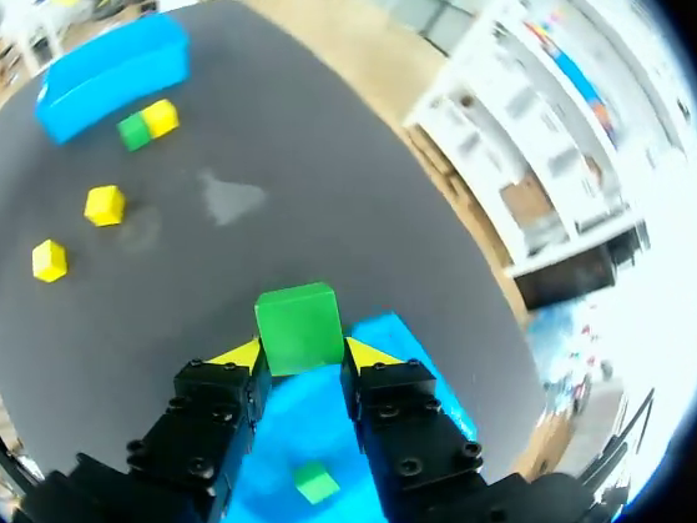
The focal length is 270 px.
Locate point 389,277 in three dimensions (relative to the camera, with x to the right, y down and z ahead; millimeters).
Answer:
(43, 17, 275)

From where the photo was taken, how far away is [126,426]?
144 millimetres

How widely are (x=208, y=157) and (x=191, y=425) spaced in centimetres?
27.0

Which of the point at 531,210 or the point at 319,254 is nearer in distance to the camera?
the point at 319,254

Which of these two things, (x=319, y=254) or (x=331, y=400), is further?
(x=319, y=254)

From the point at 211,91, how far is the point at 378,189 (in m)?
0.265

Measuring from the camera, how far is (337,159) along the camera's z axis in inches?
11.67

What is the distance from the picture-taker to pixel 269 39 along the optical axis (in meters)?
0.336

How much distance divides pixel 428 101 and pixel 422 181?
50.44 inches

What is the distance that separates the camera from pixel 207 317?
8.10 inches

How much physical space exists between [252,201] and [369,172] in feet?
0.469

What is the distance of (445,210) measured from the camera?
0.329 metres

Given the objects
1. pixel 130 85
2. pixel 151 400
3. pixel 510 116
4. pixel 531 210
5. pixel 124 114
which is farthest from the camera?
pixel 531 210

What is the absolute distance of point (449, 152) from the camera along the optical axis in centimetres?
133.2

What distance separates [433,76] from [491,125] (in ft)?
3.775

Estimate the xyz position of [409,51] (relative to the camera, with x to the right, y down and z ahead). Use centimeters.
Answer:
(65.0, -193.4, 185.1)

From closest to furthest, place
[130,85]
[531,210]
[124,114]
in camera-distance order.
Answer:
[130,85], [124,114], [531,210]

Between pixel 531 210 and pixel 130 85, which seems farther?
pixel 531 210

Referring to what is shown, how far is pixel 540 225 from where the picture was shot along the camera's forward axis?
1.373 m

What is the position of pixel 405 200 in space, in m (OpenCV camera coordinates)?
(0.071, -0.073, 0.311)

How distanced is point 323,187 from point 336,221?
42 millimetres

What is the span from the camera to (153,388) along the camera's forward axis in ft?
0.552

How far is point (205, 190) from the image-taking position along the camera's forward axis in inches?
9.24
